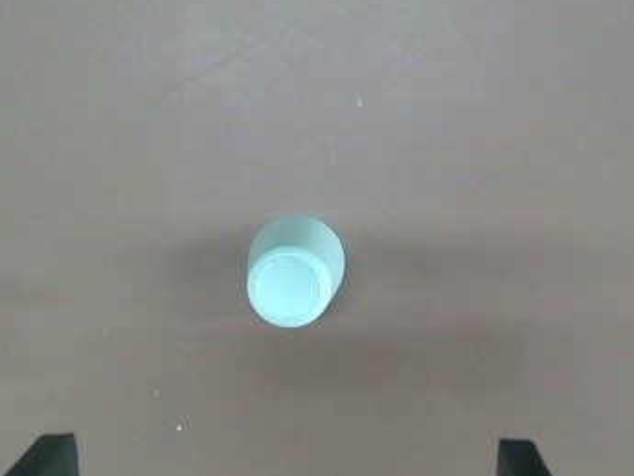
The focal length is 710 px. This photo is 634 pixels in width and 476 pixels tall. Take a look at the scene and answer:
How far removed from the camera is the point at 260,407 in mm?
587

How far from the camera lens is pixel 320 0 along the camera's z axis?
0.525m

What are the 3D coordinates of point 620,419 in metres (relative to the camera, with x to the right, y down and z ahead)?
(0.248, 0.148, 0.578)

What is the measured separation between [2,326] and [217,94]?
25.5 cm

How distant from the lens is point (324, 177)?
55.0 cm

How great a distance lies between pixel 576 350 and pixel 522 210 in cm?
12.3

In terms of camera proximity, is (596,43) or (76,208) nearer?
(596,43)

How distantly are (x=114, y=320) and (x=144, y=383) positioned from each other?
56 millimetres

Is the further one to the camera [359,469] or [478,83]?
[359,469]

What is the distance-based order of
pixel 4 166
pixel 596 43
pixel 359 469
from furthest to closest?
pixel 359 469 > pixel 4 166 > pixel 596 43

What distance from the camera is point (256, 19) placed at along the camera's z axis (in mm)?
529

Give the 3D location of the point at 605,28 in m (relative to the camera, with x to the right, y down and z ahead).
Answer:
(0.218, -0.159, 0.520)

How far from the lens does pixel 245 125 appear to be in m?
0.545

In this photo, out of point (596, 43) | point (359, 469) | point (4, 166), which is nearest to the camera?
point (596, 43)

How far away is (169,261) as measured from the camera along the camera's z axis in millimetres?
568

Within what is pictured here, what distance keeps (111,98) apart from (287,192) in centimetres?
15.3

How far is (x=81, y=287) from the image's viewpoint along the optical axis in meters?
0.574

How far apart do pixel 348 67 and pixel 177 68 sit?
0.426 ft

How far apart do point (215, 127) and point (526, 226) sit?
25.3 centimetres

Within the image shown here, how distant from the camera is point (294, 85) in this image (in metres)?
0.537

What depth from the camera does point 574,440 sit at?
1.912 feet

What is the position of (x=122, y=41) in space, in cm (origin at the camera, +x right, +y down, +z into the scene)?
(-14.7, -15.0, 53.6)
